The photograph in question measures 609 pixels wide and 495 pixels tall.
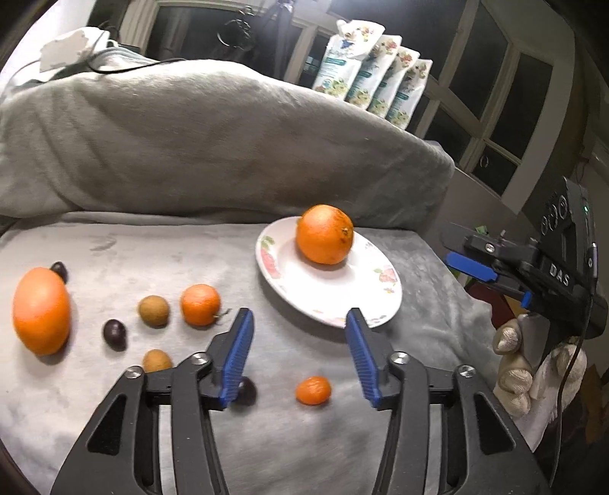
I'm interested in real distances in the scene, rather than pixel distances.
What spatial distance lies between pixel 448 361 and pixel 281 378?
0.701 feet

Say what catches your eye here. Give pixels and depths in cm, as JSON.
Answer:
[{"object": "kumquat", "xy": [313, 390], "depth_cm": 16.0}, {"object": "floral white plate", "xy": [381, 305], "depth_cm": 25.3}, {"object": "grey blanket", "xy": [152, 251], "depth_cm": 22.7}, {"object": "mandarin", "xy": [200, 305], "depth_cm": 17.4}, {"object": "large orange", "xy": [325, 233], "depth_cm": 26.2}]

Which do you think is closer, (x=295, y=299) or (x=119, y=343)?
(x=119, y=343)

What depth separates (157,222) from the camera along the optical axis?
10.38 inches

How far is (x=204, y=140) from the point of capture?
21.6cm

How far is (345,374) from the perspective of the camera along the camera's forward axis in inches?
7.64

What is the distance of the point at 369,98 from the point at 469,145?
5.588 feet

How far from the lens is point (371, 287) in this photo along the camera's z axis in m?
0.285

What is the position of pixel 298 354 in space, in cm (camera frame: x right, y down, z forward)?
(-0.1, 9.2, 19.9)

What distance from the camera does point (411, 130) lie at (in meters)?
1.220

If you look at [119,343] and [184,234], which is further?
[184,234]

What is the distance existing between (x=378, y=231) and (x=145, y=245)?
1.255ft

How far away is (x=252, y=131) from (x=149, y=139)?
0.115 m

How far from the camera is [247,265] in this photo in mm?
261

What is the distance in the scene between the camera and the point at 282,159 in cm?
26.8

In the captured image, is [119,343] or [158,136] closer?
[119,343]

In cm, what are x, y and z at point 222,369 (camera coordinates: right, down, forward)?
(-2.8, 4.2, 7.4)

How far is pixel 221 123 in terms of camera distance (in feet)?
0.687
